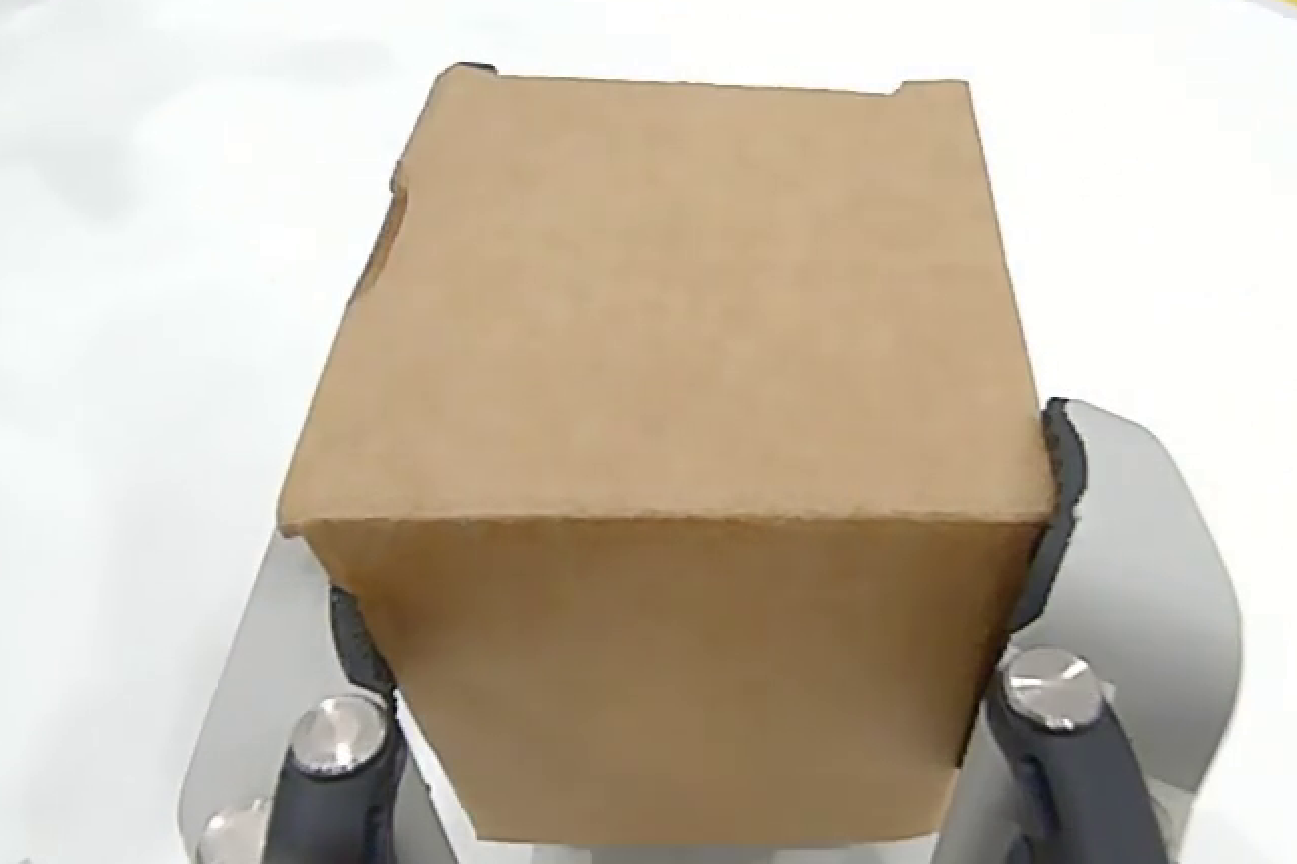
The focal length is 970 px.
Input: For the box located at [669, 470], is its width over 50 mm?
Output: Yes
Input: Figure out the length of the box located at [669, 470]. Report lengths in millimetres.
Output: 109 mm
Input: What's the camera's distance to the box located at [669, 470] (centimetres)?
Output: 9.7 cm
